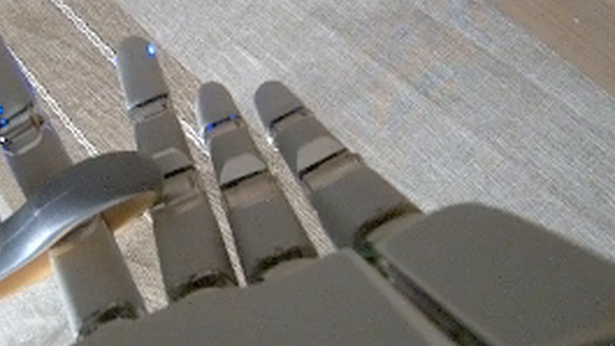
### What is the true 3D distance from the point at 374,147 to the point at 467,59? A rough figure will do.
Just about 108 millimeters.

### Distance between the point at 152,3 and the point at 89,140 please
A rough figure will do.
It's about 185 millimeters.

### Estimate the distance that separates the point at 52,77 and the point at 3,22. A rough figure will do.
Roughly 129 millimeters.

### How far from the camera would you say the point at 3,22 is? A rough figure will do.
Its depth is about 676 millimeters.

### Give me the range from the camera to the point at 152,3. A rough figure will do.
The point at 152,3 sits about 624 millimeters away.

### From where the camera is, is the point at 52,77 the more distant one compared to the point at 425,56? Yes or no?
Yes

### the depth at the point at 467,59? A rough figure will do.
Roughly 557 millimeters from the viewpoint.

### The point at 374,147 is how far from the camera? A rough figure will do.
The camera is 571 millimeters from the point at 374,147.

